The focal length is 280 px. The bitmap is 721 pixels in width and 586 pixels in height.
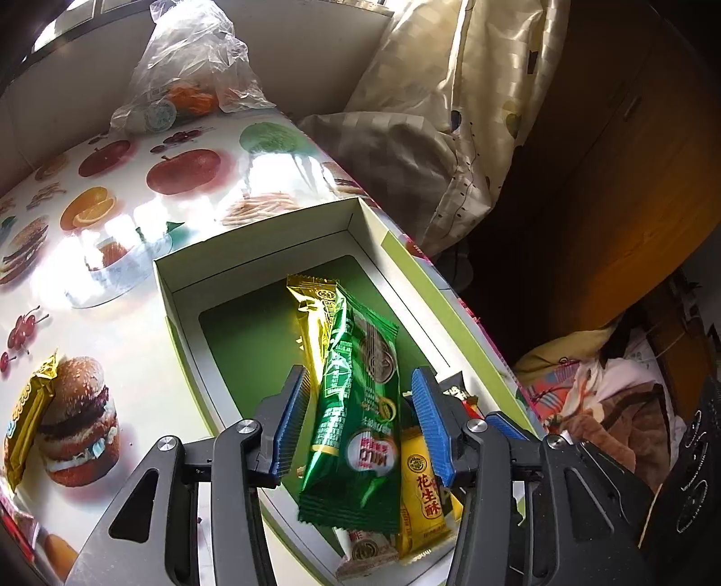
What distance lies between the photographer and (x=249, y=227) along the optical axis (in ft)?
0.513

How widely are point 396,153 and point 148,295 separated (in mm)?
465

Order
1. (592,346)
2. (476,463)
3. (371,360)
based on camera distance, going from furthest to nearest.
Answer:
(592,346) → (371,360) → (476,463)

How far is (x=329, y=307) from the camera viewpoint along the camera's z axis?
0.156 metres

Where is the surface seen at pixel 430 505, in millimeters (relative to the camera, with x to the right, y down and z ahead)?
(38, 108, 115)

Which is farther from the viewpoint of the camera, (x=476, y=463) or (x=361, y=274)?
(x=361, y=274)

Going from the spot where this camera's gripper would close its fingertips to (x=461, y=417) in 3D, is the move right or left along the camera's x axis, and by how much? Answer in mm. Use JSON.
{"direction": "right", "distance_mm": 35}

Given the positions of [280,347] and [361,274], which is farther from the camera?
[361,274]

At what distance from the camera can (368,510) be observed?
9.2 cm

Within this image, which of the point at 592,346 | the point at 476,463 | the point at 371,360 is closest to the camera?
the point at 476,463

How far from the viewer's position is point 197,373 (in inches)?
5.34

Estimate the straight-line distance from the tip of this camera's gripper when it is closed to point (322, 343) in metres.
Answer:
0.027

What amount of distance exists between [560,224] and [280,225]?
765 millimetres

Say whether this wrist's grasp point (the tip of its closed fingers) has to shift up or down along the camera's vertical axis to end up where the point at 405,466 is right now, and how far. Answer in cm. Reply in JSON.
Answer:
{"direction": "down", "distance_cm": 5.1}

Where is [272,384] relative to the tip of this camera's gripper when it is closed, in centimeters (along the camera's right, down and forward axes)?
(-4.9, 1.1, 1.7)

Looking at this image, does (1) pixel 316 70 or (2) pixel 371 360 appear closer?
(2) pixel 371 360

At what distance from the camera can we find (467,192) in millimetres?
486

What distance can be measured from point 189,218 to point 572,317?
94.8 cm

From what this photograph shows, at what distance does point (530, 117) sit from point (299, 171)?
1.534ft

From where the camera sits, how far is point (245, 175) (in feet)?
0.761

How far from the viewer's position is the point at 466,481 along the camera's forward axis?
6.2cm

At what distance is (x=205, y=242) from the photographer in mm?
141

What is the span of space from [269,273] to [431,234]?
393 millimetres

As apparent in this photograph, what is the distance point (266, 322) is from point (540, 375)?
804 millimetres

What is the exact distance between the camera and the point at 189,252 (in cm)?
13.8

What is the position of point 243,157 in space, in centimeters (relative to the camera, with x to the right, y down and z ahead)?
(-12.1, -15.3, 24.6)

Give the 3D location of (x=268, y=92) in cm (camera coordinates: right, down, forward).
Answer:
(-17.6, -41.0, 40.4)
